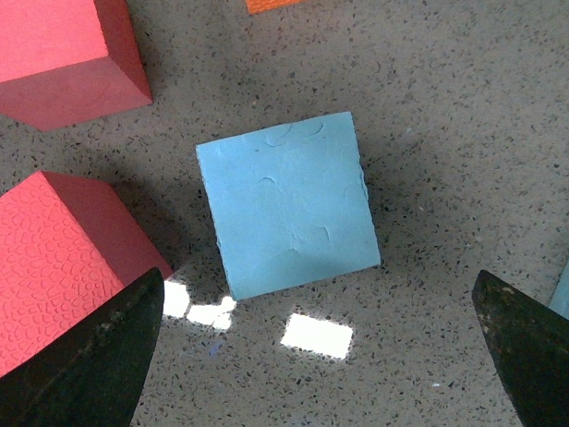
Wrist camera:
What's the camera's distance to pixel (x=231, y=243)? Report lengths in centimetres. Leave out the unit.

13.3

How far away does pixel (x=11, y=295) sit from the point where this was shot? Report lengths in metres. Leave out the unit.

0.126

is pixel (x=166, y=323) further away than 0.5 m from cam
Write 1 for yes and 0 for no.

0

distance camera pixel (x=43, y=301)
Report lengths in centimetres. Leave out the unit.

12.7

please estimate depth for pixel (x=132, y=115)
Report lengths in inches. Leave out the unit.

7.4

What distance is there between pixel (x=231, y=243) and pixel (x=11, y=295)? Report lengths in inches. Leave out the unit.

3.1

